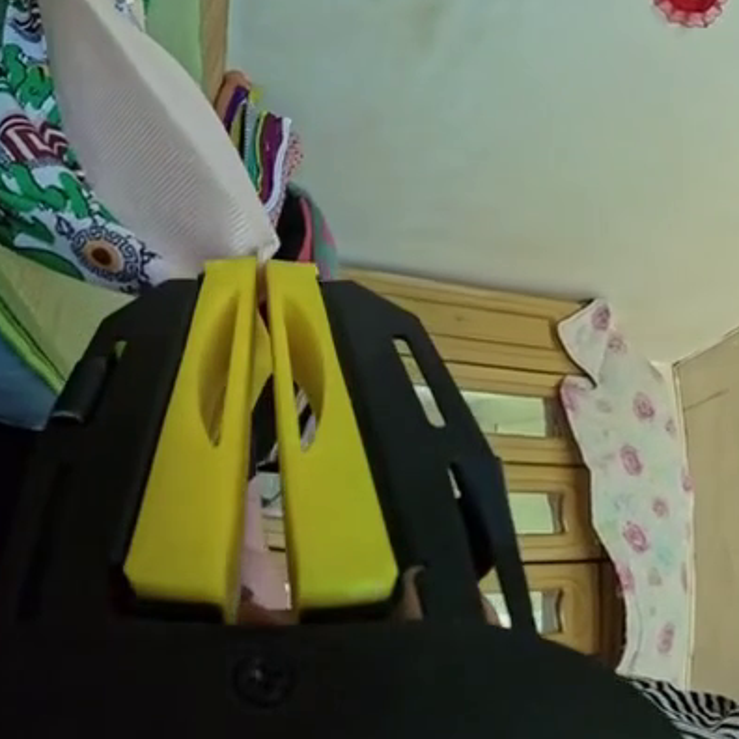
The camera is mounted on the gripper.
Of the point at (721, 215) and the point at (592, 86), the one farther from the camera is the point at (721, 215).
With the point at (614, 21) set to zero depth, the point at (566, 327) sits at 1.6 m.
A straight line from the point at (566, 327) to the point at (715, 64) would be 1.7 m long.
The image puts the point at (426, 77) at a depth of 1.5 m.
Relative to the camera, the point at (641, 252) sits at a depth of 2.4 m.
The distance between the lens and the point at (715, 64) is 1.3 m.
